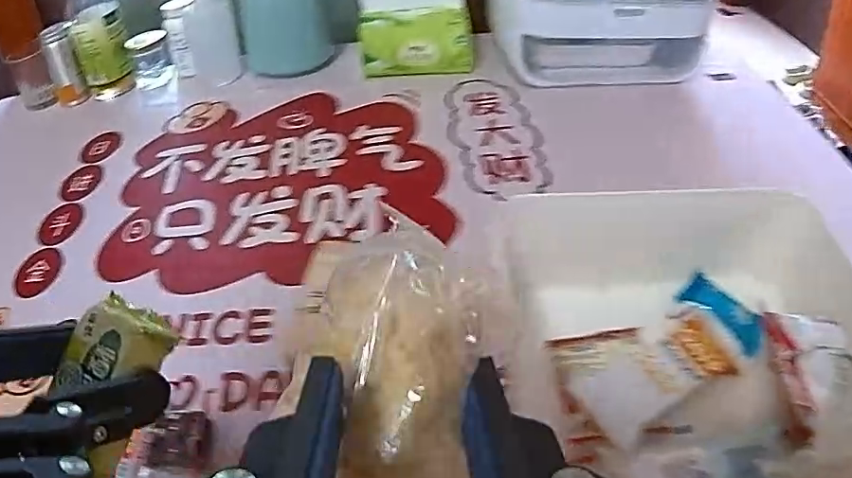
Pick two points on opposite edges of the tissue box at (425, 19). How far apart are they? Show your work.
True size ≈ 12.8 cm
Opposite edges: (358, 26), (468, 16)
Size in pixels = √((468 − 358)² + (26 − 16)²) = 110 px
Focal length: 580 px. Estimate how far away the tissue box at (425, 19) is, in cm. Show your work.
Depth = focal length × true size / size in pixels = 580 × 12.8 / 110 = 67.5 cm
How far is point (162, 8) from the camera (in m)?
0.68
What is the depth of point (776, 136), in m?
0.55
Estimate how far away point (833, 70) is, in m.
1.70
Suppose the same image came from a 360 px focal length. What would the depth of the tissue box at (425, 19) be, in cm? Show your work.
Depth = focal length × true size / size in pixels = 360 × 12.8 / 110 = 41.9 cm
